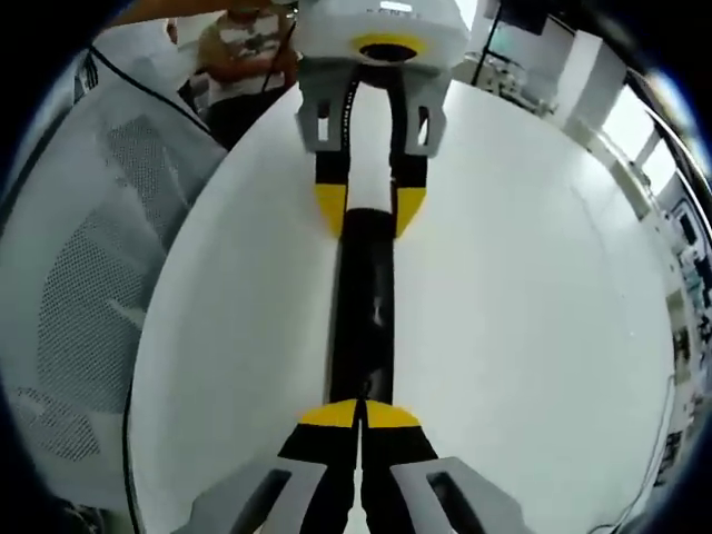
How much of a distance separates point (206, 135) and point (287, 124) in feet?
0.37

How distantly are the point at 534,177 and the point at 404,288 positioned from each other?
1.003 ft

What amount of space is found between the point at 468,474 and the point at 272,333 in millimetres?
140

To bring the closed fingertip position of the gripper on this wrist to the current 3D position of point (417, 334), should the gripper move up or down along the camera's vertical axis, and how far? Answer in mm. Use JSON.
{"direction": "up", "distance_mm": 22}

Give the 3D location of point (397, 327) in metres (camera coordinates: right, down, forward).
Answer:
(0.027, 0.029, 0.158)

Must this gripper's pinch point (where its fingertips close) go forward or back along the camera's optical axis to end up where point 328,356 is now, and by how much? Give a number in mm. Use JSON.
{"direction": "forward", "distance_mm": 20}

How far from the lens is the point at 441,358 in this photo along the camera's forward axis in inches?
5.93

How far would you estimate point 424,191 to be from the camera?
145mm

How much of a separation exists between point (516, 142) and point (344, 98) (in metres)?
0.39

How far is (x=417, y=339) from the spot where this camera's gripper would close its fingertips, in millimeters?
44

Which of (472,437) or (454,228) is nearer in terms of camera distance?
(472,437)

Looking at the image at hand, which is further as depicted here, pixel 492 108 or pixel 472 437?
pixel 492 108

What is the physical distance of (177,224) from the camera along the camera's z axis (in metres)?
0.20

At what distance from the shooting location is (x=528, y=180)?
250 millimetres

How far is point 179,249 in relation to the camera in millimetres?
171

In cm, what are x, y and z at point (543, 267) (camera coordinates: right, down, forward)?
(19.3, -1.9, 18.9)

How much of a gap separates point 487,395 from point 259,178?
282mm

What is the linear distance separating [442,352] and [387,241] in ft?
0.29

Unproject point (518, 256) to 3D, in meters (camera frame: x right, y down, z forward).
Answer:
(0.158, -0.029, 0.191)

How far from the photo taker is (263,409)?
12.9cm

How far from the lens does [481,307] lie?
0.17m

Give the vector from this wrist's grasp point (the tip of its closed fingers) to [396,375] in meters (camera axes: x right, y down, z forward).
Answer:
(0.014, 0.003, 0.017)

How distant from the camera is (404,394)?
0.459 feet

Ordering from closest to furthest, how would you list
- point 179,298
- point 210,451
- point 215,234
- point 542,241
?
point 210,451
point 179,298
point 215,234
point 542,241

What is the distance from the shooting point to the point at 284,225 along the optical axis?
0.19 m

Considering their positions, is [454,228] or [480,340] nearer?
[480,340]

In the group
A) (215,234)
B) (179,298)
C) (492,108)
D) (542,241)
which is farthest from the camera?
(492,108)
